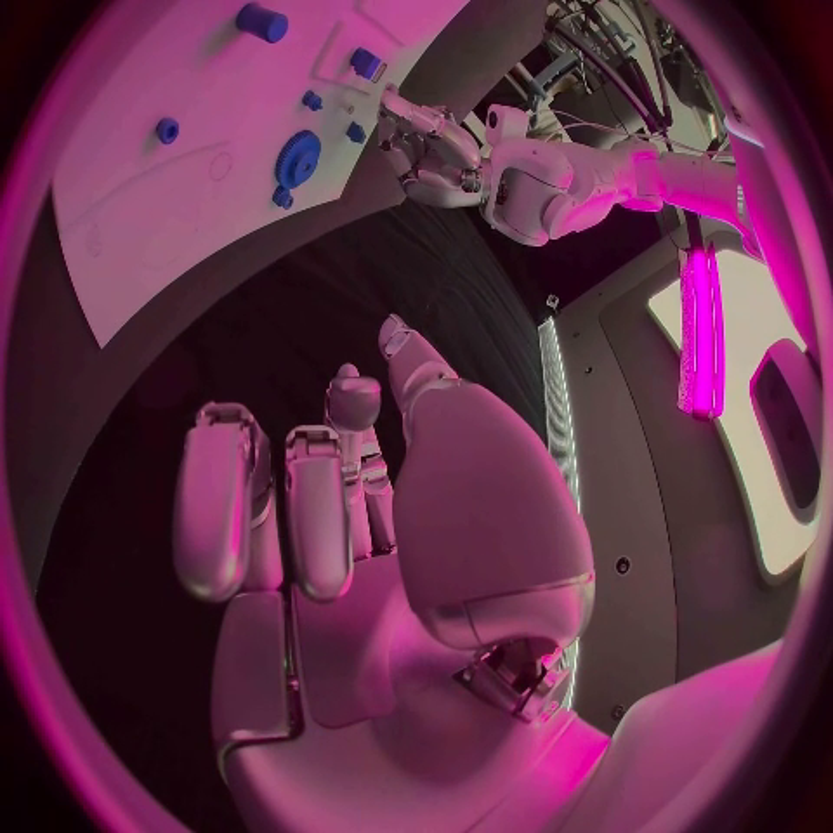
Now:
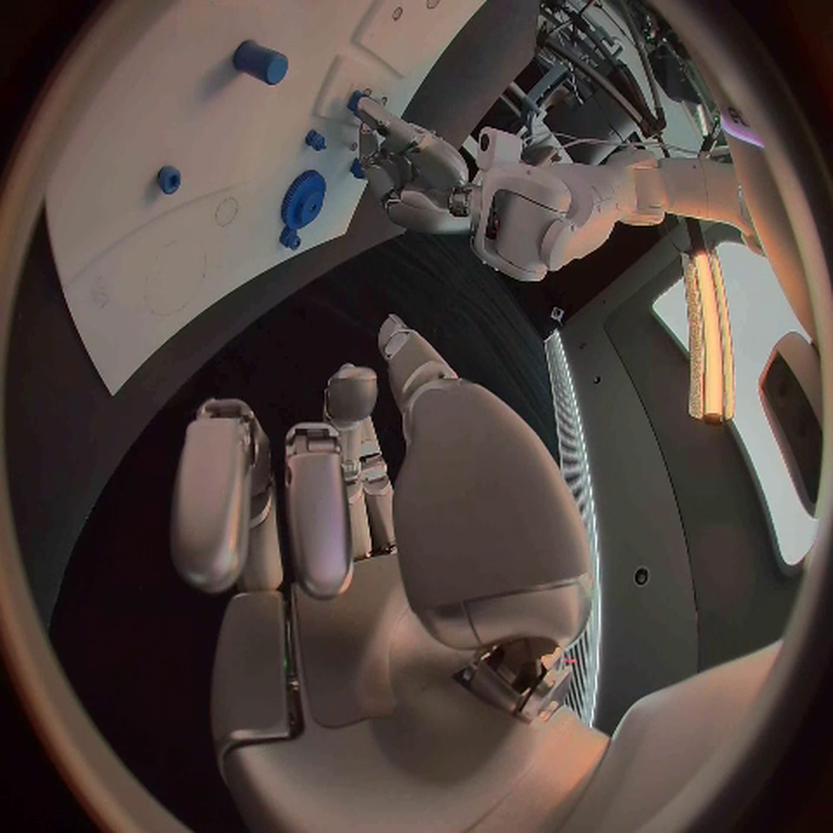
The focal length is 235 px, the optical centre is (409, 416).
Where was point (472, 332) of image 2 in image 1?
[466, 311]
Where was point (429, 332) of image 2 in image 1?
[423, 309]
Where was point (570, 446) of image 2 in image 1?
[558, 434]
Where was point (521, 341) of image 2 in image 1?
[515, 325]
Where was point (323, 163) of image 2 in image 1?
[319, 124]
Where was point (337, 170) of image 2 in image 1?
[333, 132]
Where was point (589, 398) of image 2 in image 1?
[580, 387]
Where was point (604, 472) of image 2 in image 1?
[592, 463]
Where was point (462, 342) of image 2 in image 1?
[455, 321]
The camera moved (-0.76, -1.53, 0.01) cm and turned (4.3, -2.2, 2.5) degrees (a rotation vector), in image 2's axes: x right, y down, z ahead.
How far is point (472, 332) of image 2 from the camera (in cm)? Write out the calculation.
Same point in image 1: (466, 311)
Lens distortion: too large to triangulate
Depth by eye ~ 165.8 cm
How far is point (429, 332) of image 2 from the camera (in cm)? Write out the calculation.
Same point in image 1: (423, 309)
Lens distortion: too large to triangulate
Depth by eye ~ 135.5 cm
